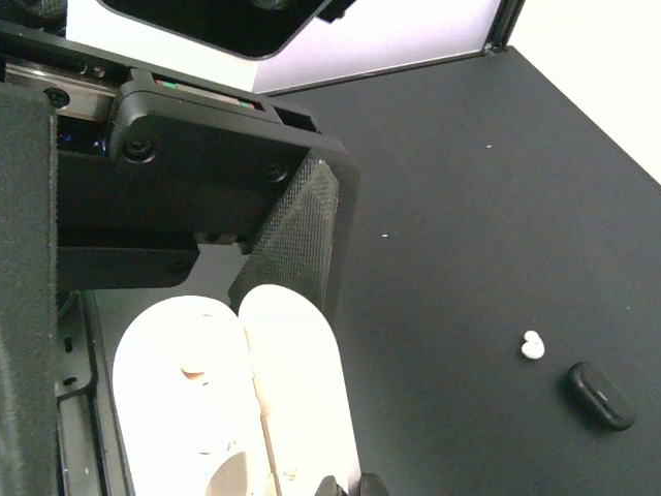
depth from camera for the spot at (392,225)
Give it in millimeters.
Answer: 524 mm
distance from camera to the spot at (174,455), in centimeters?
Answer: 9.2 cm
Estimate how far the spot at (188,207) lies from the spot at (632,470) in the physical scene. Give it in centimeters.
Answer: 45.9 cm
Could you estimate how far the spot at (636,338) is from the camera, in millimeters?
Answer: 464 mm
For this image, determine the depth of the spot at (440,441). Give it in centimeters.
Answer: 39.1 cm
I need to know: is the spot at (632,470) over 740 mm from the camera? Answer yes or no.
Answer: no
